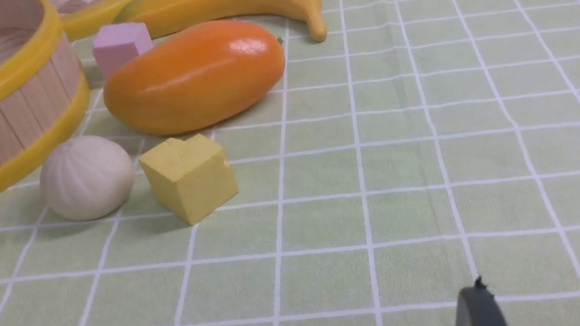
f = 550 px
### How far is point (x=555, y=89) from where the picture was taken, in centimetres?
35.6 cm

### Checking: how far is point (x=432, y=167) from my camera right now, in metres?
0.319 m

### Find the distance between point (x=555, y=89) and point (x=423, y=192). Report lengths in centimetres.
12.9 cm

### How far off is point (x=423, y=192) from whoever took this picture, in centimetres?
30.4 cm

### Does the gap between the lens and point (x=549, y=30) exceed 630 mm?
no

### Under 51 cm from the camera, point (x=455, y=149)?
yes

